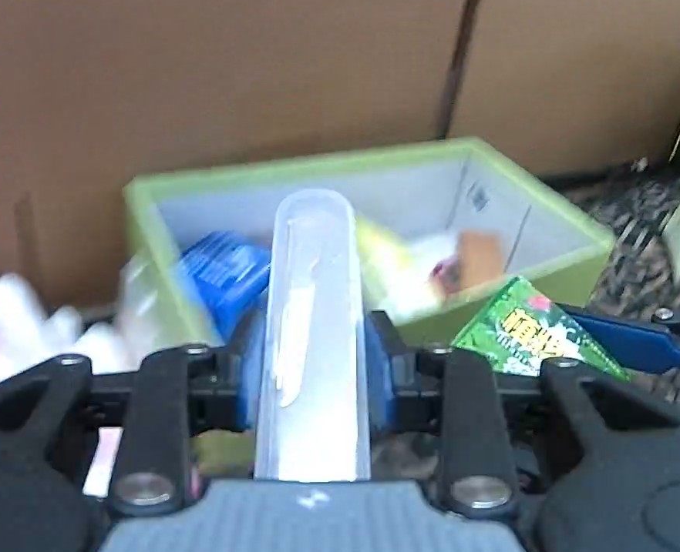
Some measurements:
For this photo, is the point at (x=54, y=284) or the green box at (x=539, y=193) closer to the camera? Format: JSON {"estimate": "point at (x=54, y=284)"}
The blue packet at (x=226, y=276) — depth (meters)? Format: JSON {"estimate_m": 0.370}
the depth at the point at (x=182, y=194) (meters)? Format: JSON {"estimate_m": 0.368}
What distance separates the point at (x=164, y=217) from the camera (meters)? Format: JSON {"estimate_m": 0.367}
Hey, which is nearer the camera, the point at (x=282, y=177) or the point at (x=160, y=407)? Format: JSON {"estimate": "point at (x=160, y=407)"}
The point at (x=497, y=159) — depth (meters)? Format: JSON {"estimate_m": 0.460}
